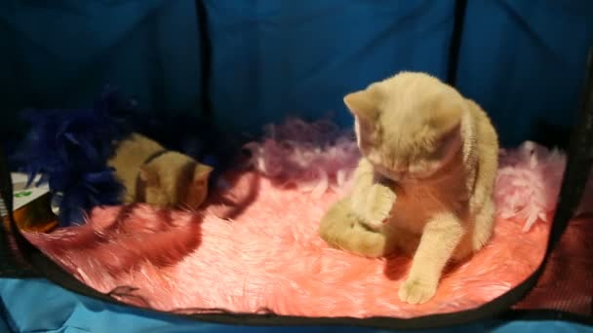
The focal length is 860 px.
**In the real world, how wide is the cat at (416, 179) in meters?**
0.170 m

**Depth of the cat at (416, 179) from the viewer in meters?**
0.994 m

